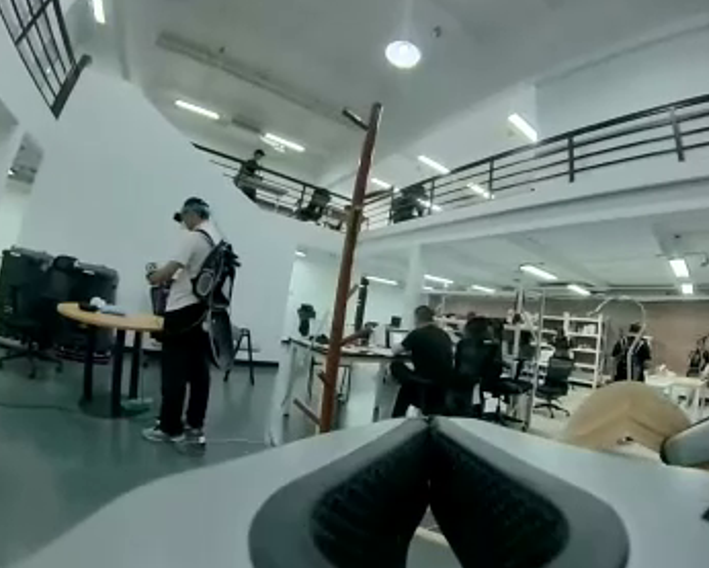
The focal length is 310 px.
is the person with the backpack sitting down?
No, they're standing.
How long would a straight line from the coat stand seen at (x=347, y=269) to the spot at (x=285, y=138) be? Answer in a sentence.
The distance separating the coat stand seen at (x=347, y=269) and the spot at (x=285, y=138) is roughly 9.41 m.
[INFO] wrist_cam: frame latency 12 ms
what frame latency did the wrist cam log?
The wrist cam logged a frame latency of 12 ms.
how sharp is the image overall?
Fairly soft and a bit blurry.
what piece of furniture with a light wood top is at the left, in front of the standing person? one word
Table
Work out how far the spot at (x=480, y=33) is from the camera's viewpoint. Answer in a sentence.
Along the camera's viewing axis, the spot at (x=480, y=33) is 4.17 m out.
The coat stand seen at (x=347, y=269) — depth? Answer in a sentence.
The distance from the camera to the coat stand seen at (x=347, y=269) is 0.82 m.
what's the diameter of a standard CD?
A standard CD is 120 mm in diameter.
